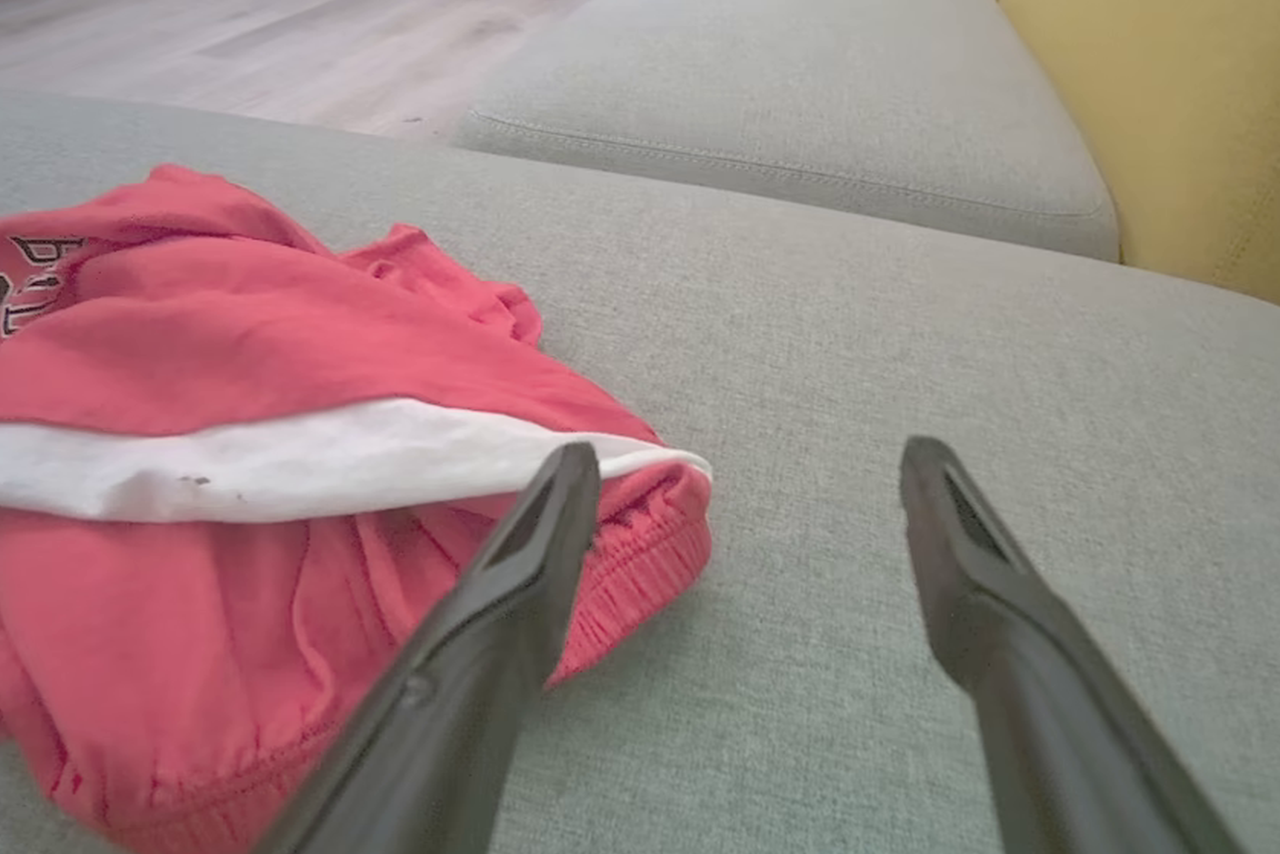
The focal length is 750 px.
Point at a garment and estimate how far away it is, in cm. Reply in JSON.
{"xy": [223, 423], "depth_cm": 17.8}
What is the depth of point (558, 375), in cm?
20.5
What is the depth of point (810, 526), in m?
0.23
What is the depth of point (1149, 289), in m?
0.41
